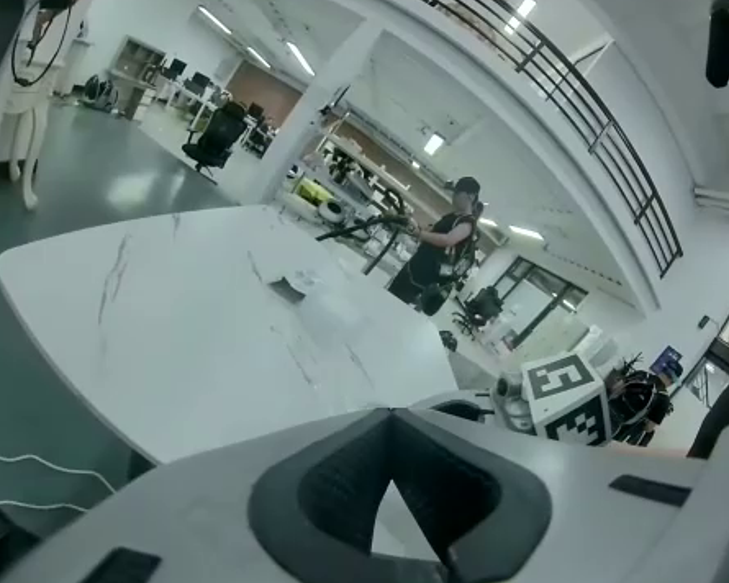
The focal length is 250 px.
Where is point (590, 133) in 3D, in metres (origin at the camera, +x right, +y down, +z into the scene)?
(2.649, -1.913, 1.949)

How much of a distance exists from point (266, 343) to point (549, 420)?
0.32m

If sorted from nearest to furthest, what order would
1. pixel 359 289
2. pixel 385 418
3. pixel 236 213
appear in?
pixel 385 418
pixel 236 213
pixel 359 289

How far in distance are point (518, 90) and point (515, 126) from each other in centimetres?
36.5

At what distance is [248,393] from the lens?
0.791 ft

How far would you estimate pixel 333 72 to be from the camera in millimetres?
1925

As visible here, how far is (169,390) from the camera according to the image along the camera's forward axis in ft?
0.61

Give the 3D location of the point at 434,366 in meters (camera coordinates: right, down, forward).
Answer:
(0.169, 0.182, 0.570)

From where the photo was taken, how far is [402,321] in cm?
67.0

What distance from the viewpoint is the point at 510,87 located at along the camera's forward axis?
1734 mm

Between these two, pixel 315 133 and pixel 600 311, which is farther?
pixel 600 311

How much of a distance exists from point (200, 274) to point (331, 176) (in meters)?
2.53

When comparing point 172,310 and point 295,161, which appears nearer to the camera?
point 172,310

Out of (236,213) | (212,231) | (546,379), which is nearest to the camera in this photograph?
(546,379)

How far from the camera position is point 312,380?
12.23 inches

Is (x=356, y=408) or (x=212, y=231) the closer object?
(x=356, y=408)

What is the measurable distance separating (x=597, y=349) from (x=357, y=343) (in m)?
4.39

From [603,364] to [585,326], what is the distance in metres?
0.74

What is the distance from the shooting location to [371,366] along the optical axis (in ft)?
1.36

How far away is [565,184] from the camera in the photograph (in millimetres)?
2068

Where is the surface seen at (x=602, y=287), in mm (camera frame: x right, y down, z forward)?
(4327, -75, 3389)

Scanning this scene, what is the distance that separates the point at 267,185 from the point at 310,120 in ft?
2.53

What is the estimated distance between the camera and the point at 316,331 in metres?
0.40
